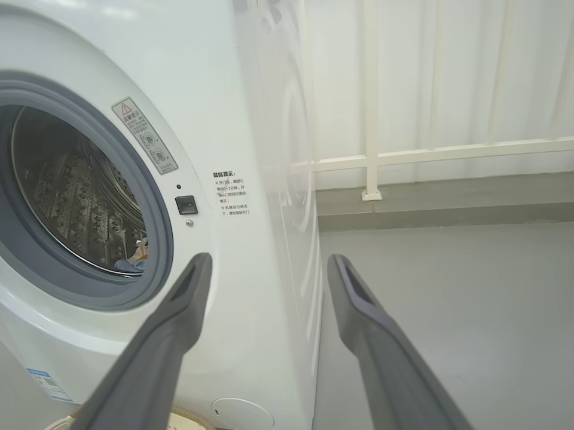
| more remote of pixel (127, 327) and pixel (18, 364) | pixel (18, 364) |
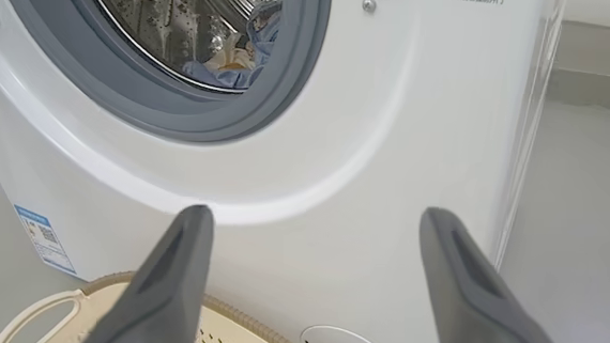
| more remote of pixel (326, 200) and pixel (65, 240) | pixel (65, 240) |
